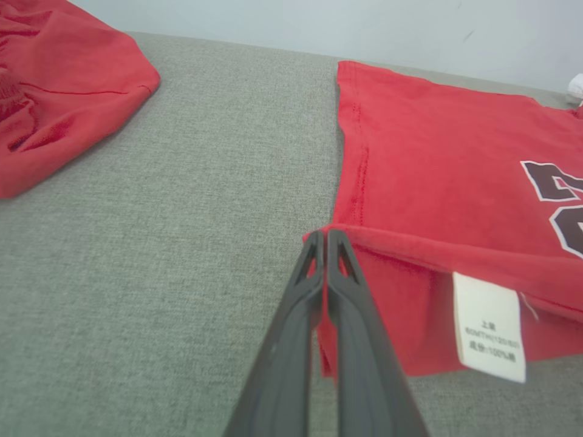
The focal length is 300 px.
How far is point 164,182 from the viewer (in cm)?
18.6

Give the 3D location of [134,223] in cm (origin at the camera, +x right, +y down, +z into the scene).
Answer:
(-8.5, 0.3, 16.8)

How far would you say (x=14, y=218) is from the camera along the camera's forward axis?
169mm

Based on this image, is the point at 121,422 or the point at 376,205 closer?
the point at 121,422

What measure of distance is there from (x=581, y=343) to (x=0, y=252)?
308 mm

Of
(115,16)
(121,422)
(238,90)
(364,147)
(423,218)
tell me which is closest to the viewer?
(121,422)

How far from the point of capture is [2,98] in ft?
0.605

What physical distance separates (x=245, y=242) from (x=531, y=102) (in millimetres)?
333

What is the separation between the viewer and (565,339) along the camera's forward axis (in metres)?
0.134

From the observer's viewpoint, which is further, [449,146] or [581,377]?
[449,146]

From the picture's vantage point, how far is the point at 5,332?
136mm

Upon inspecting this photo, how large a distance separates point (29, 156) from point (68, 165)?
21mm

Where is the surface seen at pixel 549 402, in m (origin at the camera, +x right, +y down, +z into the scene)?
(0.121, 0.087, 0.118)

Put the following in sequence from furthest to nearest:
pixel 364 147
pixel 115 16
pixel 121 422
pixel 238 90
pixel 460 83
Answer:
1. pixel 115 16
2. pixel 460 83
3. pixel 238 90
4. pixel 364 147
5. pixel 121 422

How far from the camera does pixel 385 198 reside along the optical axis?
18.7 cm

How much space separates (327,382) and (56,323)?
0.124m

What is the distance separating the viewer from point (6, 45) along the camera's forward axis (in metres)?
0.222

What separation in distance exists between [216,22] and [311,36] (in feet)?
0.480

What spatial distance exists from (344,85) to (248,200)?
158mm

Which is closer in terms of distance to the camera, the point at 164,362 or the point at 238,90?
the point at 164,362

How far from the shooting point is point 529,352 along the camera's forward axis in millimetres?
129

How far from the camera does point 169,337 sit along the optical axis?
13.4 cm

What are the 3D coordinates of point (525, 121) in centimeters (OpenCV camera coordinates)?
(22.5, -9.5, 26.1)
